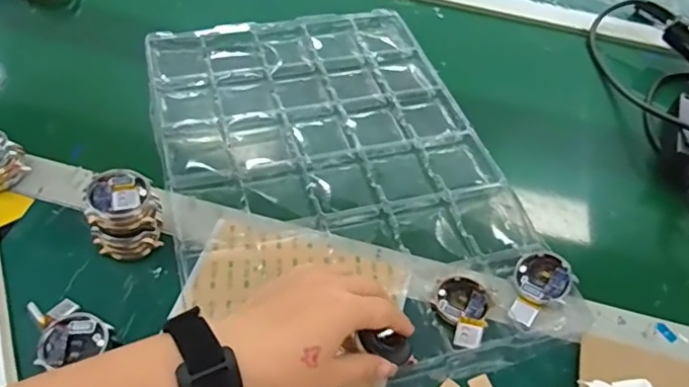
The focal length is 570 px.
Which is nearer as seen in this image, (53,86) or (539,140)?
(539,140)

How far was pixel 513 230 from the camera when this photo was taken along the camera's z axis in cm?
49.3

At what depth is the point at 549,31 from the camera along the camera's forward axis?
71.0cm

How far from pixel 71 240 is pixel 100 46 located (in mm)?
365

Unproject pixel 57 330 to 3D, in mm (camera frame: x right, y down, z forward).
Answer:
(-202, 97, 401)

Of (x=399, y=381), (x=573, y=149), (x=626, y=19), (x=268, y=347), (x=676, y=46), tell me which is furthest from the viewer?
(x=626, y=19)

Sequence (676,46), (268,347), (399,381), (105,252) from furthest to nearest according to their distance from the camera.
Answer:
1. (676,46)
2. (105,252)
3. (399,381)
4. (268,347)

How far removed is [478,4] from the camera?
742 millimetres

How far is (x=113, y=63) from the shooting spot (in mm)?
744

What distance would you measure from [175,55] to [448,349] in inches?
16.78

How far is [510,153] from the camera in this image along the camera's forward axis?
0.590m

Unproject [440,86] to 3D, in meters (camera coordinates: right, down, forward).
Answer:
(0.104, -0.116, 0.619)

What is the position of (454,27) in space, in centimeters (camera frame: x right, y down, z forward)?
(13.7, -20.6, 70.9)

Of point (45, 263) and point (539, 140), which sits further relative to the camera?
point (539, 140)

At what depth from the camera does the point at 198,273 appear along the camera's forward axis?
45.5 centimetres

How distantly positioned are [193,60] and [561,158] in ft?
1.336

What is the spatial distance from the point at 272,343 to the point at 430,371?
0.448 feet

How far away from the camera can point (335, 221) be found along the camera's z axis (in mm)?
490

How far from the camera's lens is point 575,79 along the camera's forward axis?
0.661 m

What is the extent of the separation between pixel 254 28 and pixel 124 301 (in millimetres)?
356

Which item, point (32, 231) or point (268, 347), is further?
point (32, 231)

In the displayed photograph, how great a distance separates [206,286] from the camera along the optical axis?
44.8 cm

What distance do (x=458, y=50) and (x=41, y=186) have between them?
472 mm
